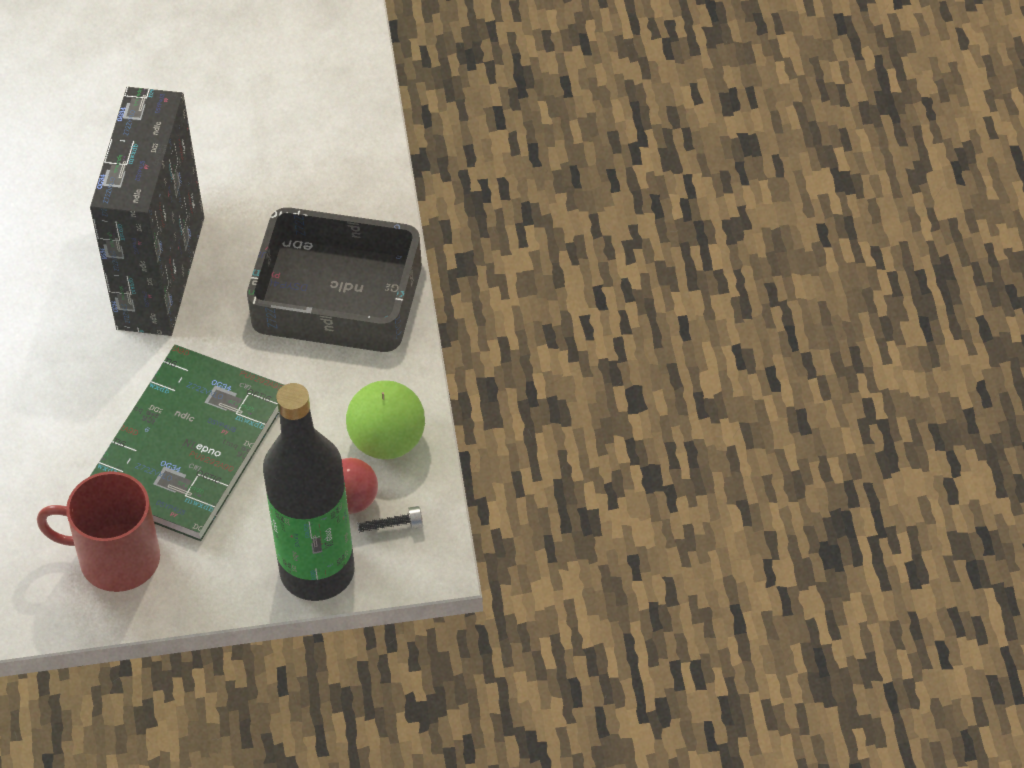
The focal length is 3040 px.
From the look of it, the box @ column 148, row 210 is 10.1 feet from the camera.
Of the surface at column 881, row 269 and the surface at column 174, row 457, the more distant from the viewpoint is the surface at column 881, row 269.
Comparing how far the surface at column 484, row 519 and the mug @ column 109, row 530 are from the camera, the farther is the surface at column 484, row 519.
Taking depth into account, the bin @ column 335, row 279 and the mug @ column 109, row 530 are 1.3 feet apart.
